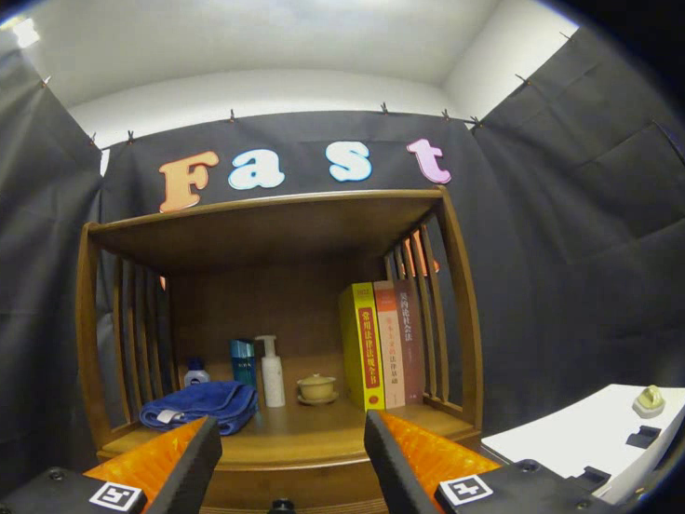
which farther the point at column 122, row 260 or the point at column 220, row 132: the point at column 220, row 132
the point at column 221, row 127 camera range: 124.1 cm
the point at column 184, row 147 distance from lens: 118.0 cm
the point at column 276, row 466 z-depth: 29.4 cm
